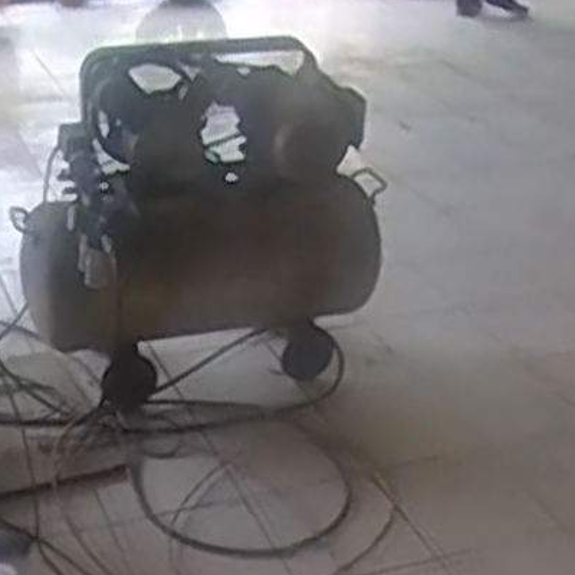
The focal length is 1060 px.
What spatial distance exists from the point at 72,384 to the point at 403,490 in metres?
0.942

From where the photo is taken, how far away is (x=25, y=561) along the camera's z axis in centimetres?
213.7

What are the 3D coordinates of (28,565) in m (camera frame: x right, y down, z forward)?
(-0.539, 0.578, 2.131)

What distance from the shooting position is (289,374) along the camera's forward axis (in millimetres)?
2963

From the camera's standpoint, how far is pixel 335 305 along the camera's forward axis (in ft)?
9.635

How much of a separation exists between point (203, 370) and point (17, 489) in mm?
735

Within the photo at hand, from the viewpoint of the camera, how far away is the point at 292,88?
266.4cm

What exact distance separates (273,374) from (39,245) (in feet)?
2.444

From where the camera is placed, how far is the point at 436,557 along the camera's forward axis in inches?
88.77

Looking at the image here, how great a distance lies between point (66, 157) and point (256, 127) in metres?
0.488

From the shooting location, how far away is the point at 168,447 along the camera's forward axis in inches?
101.69

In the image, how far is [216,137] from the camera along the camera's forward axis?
9.230 ft

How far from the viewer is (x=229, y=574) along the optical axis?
216.1 cm

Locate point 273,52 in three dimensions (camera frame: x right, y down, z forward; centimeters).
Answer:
(-3.8, -56.1, 264.7)

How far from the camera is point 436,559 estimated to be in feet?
7.382

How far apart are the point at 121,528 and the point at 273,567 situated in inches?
13.78

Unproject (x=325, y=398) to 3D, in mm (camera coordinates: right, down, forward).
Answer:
(104, 307, 2932)

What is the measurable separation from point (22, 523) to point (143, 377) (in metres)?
0.571
